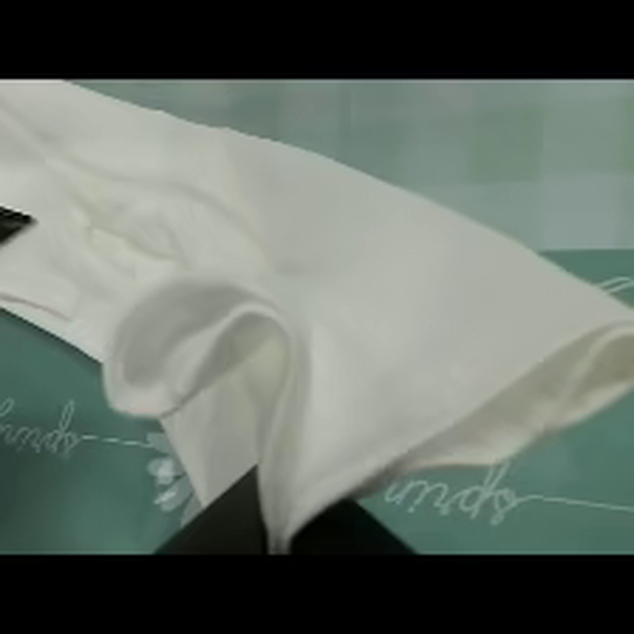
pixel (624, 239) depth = 0.336 m
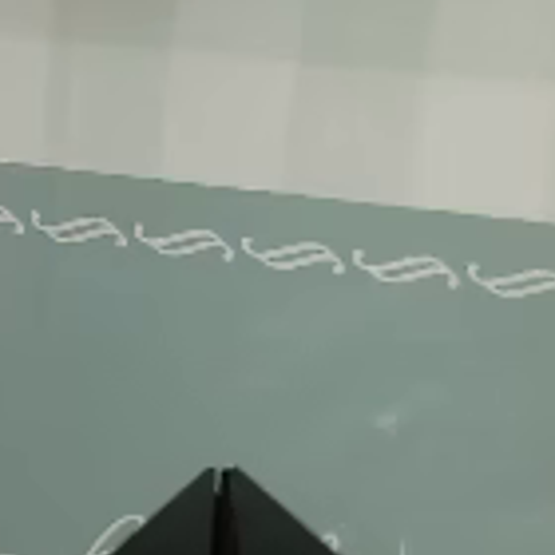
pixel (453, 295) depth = 0.296 m
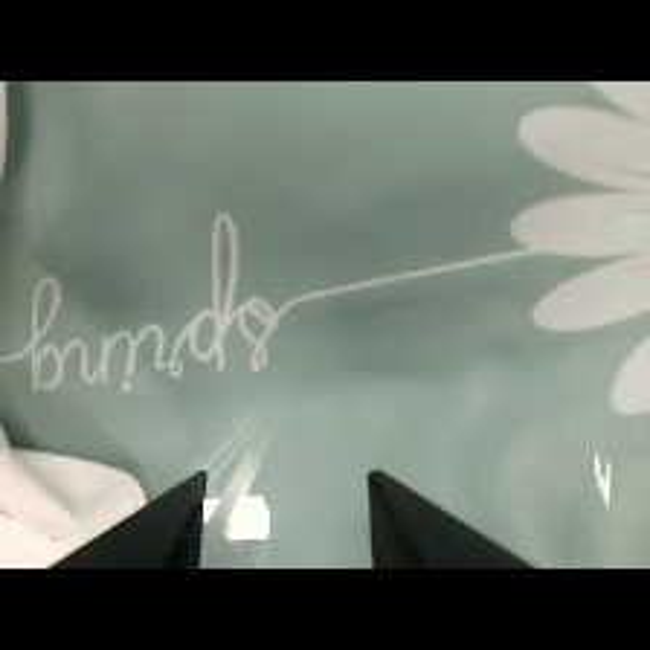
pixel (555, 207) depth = 0.160 m
